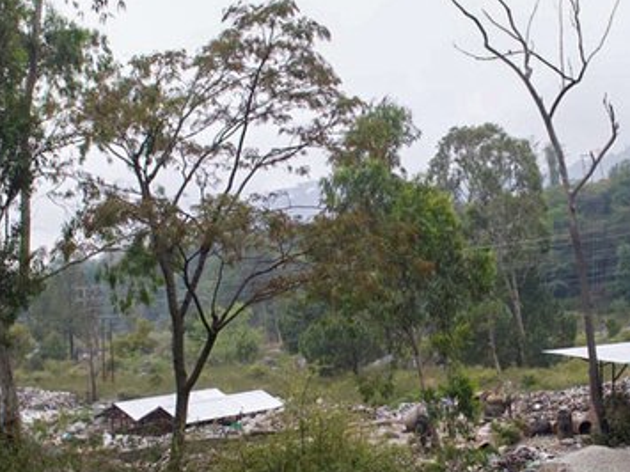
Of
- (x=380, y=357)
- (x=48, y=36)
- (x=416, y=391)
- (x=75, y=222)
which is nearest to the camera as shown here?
(x=75, y=222)

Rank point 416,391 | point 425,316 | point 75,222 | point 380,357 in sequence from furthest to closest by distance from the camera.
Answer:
point 380,357, point 416,391, point 425,316, point 75,222

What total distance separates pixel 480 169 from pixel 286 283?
2802 centimetres

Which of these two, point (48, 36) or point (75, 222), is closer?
point (75, 222)

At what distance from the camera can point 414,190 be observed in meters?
20.8

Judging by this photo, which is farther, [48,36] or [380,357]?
[380,357]

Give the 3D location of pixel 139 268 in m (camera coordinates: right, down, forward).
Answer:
(-1.93, 0.37, 11.48)

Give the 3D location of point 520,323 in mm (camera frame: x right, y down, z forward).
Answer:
(7137, 3042, 34811)

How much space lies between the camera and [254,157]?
1185 centimetres

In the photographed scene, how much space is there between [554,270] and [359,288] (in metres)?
40.0

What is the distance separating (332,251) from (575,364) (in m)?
21.0

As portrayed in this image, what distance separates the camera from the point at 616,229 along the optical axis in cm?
5393

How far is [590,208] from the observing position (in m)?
59.5

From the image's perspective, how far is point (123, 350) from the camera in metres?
15.9

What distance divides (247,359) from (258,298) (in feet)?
110

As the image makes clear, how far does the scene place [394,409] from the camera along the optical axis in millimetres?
24367

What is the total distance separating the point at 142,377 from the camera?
138ft

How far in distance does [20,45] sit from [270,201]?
3.61 m

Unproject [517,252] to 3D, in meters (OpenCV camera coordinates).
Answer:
(7.43, 0.62, 37.03)

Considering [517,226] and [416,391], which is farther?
[517,226]

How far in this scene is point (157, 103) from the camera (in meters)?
11.5

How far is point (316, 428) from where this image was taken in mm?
8061

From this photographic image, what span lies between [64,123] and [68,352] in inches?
1656
